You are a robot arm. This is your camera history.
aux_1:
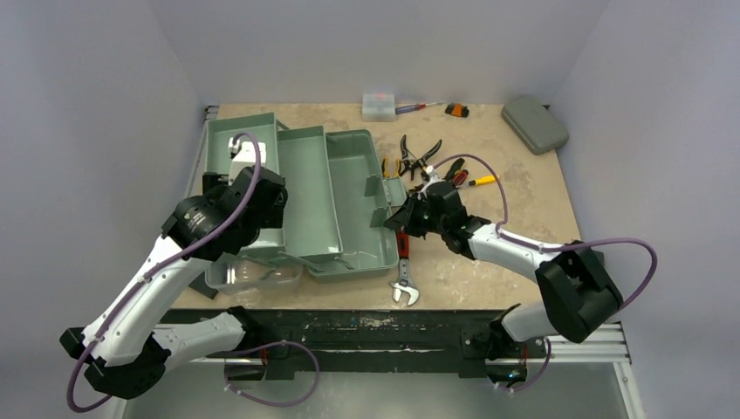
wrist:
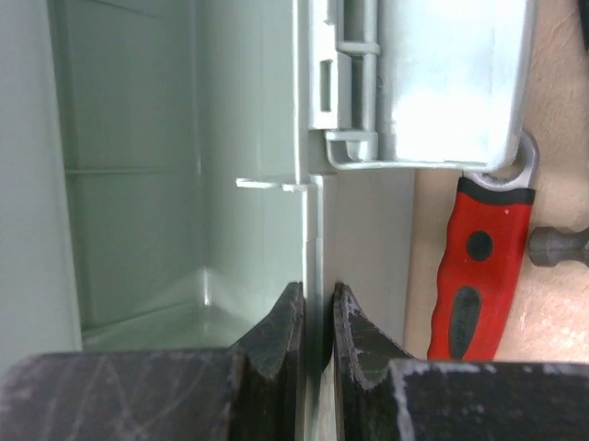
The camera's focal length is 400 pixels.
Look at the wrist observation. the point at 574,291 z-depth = 16.5cm.
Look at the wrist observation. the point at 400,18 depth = 11.0cm.
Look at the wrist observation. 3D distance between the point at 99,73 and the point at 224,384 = 24.4cm.
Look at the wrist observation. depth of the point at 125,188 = 24.5cm.
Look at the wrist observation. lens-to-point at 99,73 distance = 23.2cm.
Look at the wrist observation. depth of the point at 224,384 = 3.3cm.
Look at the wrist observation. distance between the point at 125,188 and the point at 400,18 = 19.1cm.
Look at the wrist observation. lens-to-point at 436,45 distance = 10.3cm.
